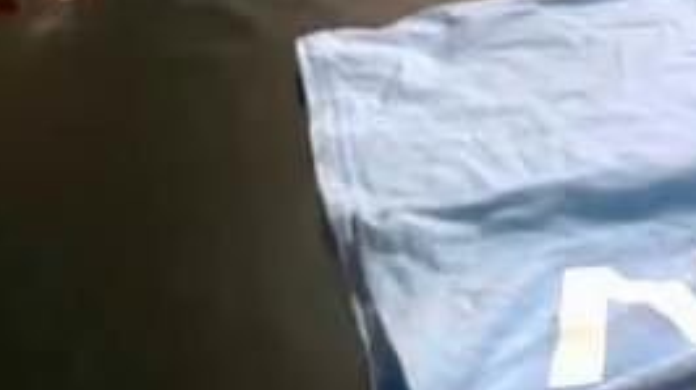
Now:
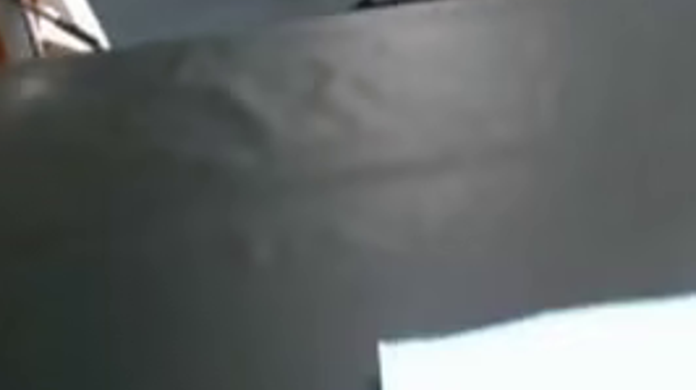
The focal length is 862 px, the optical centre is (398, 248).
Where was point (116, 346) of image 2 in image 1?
[128, 195]
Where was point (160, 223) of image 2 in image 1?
[165, 107]
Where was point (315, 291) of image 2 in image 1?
[300, 138]
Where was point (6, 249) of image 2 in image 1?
[32, 140]
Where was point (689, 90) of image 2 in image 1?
out of view
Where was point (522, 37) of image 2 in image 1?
out of view
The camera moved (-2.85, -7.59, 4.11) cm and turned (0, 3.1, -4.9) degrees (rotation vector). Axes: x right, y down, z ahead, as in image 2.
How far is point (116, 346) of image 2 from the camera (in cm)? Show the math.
In image 1: (128, 195)
Lens distortion: small
Without the rotation = (128, 195) rotated by (0, -3.1, 4.9) degrees = (82, 169)
Shift in y = 169 - 346 = -177 px
Pixels from centre = 169 - 248 = -79 px
Depth = (focal length × move down - pixels from centre × move ahead) / shift = (862 × (-7.59) - (-79) × 4.11) / (-177) = (-6542.58 - (-324.69)) / (-177) = -6217.89 / (-177) = 35.1 cm
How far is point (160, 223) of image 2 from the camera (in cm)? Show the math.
In image 1: (165, 107)
Lens distortion: small
Without the rotation = (165, 107) rotated by (0, -3.1, 4.9) degrees = (127, 83)
Shift in y = 83 - 223 = -140 px
Pixels from centre = 83 - 248 = -165 px
Depth = (focal length × move down - pixels from centre × move ahead) / shift = (862 × (-7.59) - (-165) × 4.11) / (-140) = (-6542.58 - (-678.15)) / (-140) = -5864.43 / (-140) = 41.9 cm
